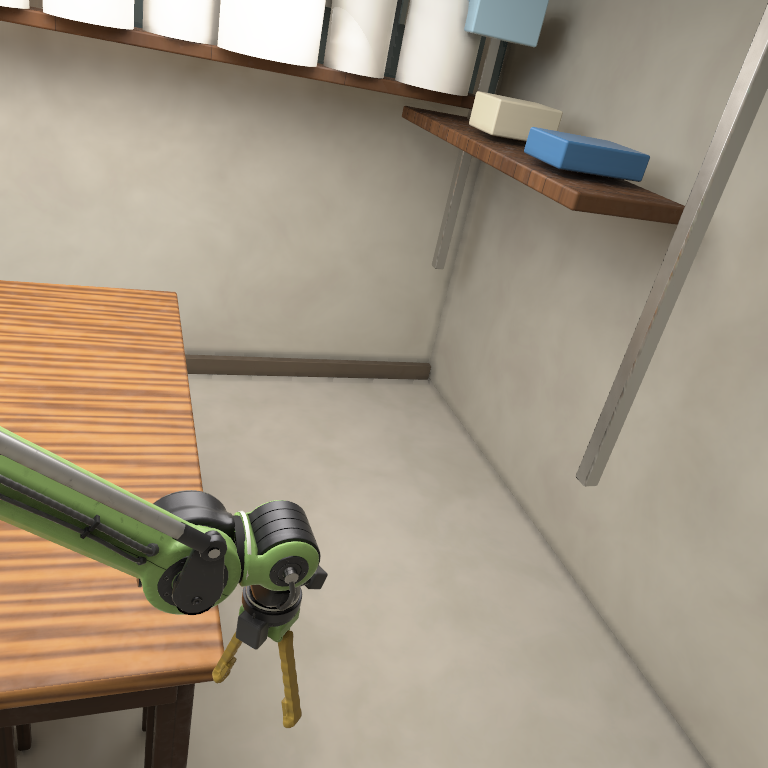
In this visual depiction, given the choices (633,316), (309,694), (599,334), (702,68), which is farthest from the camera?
(599,334)

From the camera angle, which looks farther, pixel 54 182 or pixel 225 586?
pixel 54 182

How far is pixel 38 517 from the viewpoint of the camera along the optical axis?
1.933 feet

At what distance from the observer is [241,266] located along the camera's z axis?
3193 mm

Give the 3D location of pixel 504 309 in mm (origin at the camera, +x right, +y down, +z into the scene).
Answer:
(548, -339, 3059)

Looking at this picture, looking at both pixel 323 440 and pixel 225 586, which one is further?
pixel 323 440

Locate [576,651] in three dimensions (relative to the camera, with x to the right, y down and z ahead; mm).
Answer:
(641, 890, 2240)

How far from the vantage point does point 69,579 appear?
45.88 inches

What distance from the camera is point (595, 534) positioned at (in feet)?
8.00

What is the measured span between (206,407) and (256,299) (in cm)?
59.3

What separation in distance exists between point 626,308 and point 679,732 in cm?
134.4

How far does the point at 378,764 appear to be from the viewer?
176.2 cm

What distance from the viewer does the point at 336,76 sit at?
2559 mm

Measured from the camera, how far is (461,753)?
1.84 meters

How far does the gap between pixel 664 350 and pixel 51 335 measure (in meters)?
1.85

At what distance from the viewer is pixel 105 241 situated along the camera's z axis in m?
2.95

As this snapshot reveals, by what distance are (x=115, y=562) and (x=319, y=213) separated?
271.8 centimetres

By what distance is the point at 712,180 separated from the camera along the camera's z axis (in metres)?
1.47

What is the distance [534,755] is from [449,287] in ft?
7.58

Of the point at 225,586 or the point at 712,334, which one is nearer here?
the point at 225,586

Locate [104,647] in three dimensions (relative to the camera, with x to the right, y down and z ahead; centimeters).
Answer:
(-44.1, 41.6, 106.3)

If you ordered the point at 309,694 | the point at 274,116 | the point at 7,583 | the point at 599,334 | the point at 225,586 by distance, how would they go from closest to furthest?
the point at 225,586 < the point at 7,583 < the point at 309,694 < the point at 599,334 < the point at 274,116

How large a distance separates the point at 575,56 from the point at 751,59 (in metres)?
1.36
